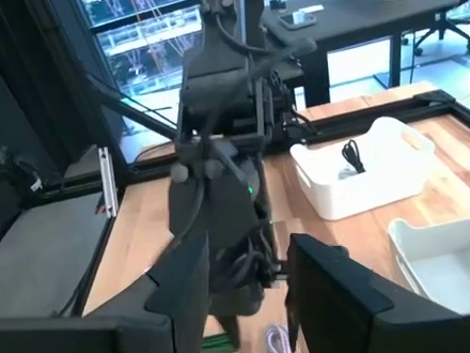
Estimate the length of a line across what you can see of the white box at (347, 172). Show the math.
Physical size: about 20.7 cm
Opposite edges: (301, 187), (434, 145)
Apparent size = sqrt((434 - 301)^2 + (187 - 145)^2) = 139 px
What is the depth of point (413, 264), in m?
0.453
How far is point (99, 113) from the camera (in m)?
0.705
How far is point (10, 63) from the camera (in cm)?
224.5
